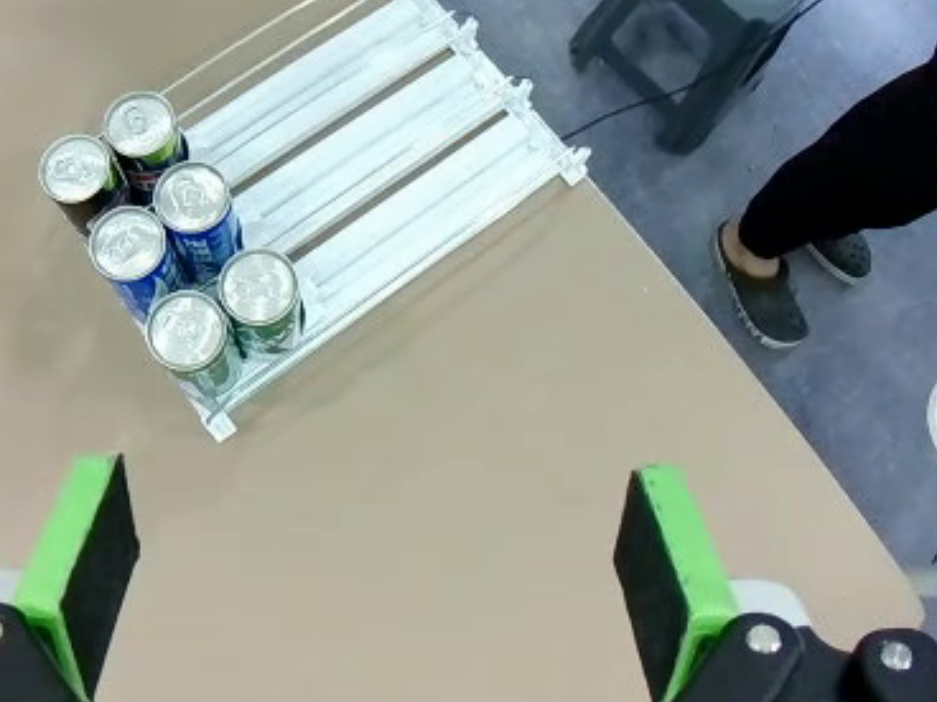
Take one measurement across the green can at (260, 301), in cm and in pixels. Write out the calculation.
Real span ≈ 5.1 cm
Opposite edges: (222, 301), (301, 301)
Span in the image = 301 − 222 = 79 px
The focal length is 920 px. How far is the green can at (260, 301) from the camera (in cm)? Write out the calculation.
Depth = focal length × real span ÷ span in the image = 920 × 5.1 ÷ 79 = 59.4 cm
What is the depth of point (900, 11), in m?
1.943
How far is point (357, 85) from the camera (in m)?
0.784
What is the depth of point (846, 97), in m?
1.859
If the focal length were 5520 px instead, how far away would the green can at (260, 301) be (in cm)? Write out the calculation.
Depth = focal length × real span ÷ span in the image = 5520 × 5.1 ÷ 79 = 356.4 cm
